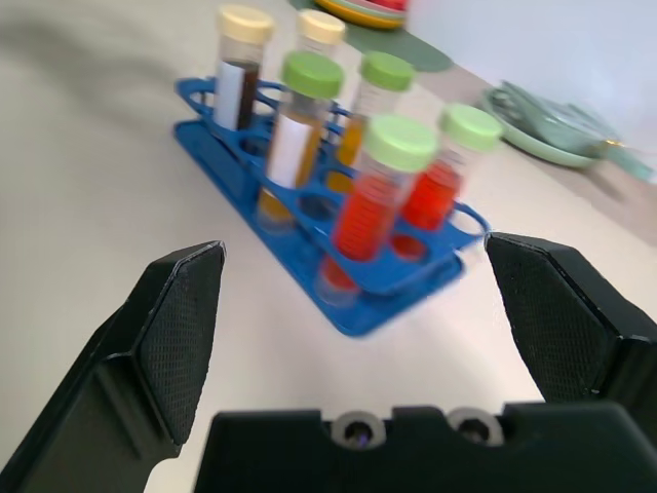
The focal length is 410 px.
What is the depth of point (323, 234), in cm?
23.2
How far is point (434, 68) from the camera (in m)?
0.69
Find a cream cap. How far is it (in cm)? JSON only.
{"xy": [247, 25], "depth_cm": 24.3}
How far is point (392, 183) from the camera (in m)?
0.19
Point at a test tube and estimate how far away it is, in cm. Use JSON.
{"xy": [400, 146], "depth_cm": 17.8}
